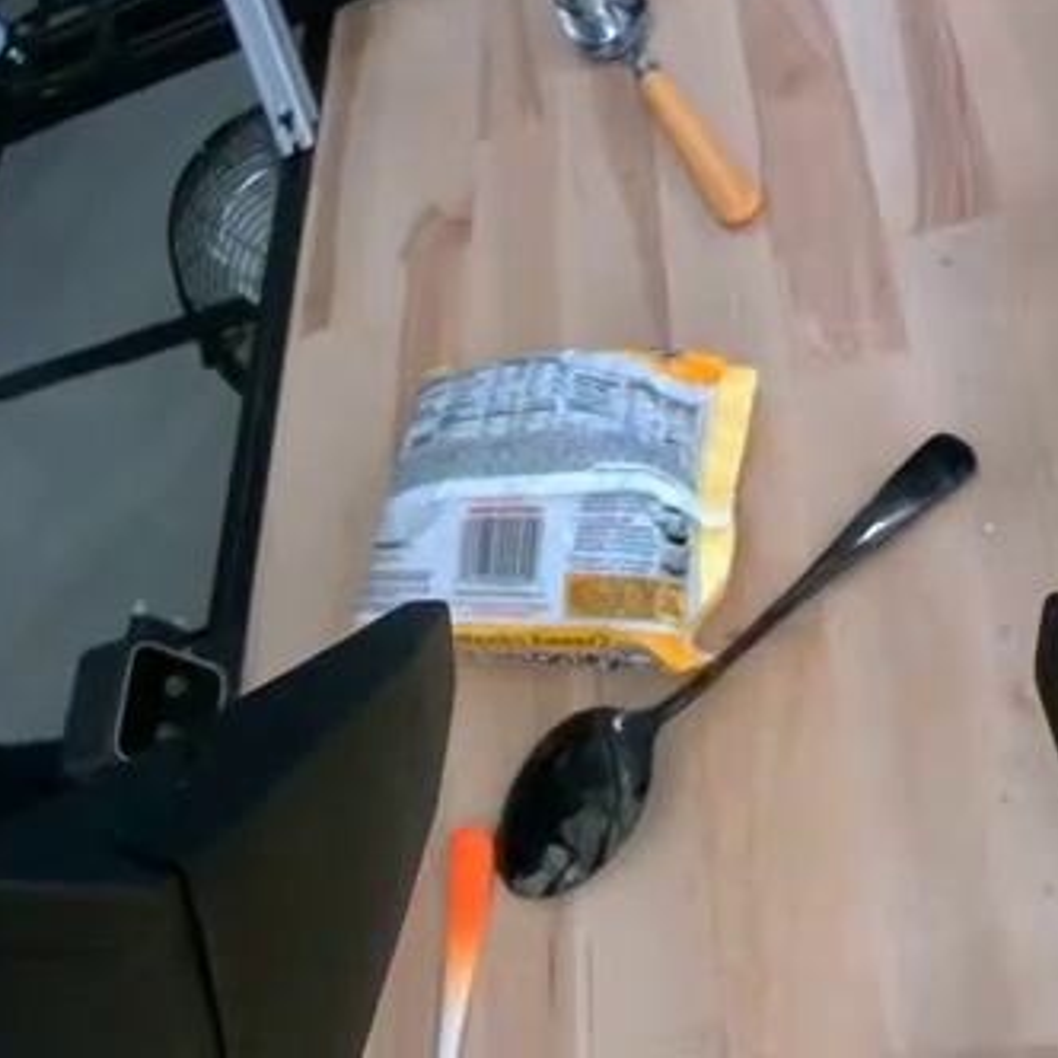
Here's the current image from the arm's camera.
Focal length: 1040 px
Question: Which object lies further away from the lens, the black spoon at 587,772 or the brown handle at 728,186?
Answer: brown handle

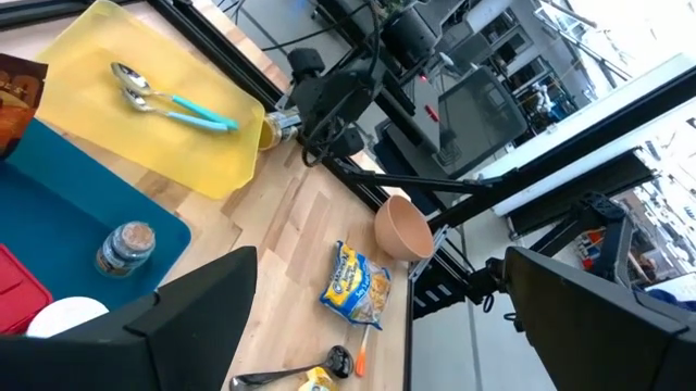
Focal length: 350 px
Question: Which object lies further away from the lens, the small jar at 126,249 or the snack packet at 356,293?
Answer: snack packet

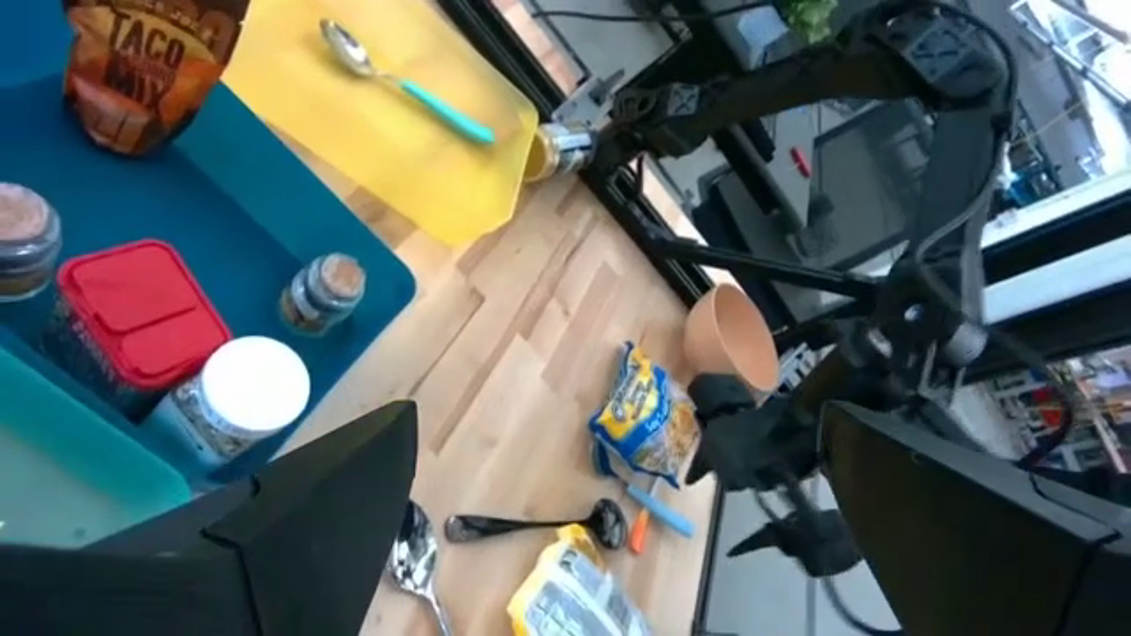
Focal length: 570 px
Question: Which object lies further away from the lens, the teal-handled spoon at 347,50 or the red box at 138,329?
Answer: teal-handled spoon

